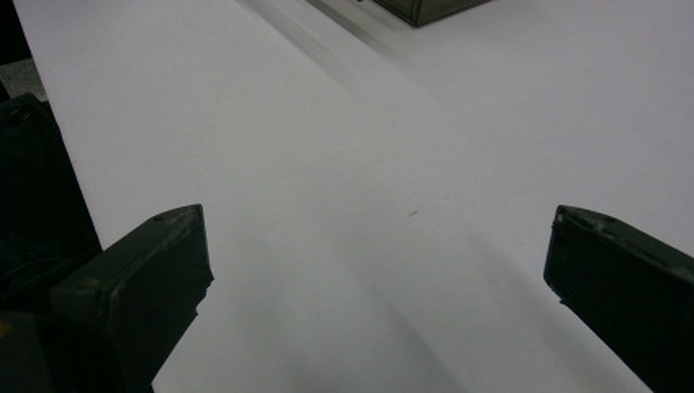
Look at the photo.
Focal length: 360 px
[request] Which of the two, the surface at 89,117 or the surface at 174,64, is further from the camera?
[reply] the surface at 174,64
[request] Determine the distance from the surface at 146,266 to the surface at 174,64.
[reply] 0.202 m
[request] Note to self: check how much farther the surface at 257,248 is from the camera than the surface at 146,266.
[reply] 0.086 m
[request] From the surface at 346,302, how far is the surface at 89,117?
[reply] 0.172 m
[request] What's the depth to the surface at 346,302?
[reply] 0.136 m
